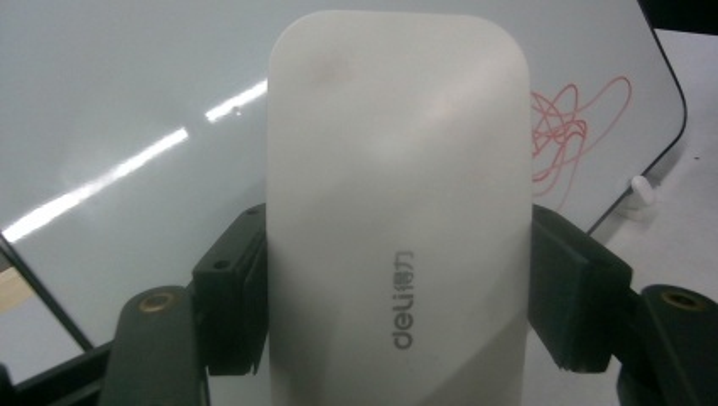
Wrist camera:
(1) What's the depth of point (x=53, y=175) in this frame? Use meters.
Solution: 0.133m.
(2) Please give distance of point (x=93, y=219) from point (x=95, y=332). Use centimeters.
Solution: 4.2cm.
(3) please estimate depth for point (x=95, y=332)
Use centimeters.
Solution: 13.3cm.
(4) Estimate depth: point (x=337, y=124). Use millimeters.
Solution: 83mm.
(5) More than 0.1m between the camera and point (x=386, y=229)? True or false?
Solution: False.
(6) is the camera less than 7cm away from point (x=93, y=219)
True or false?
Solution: False.
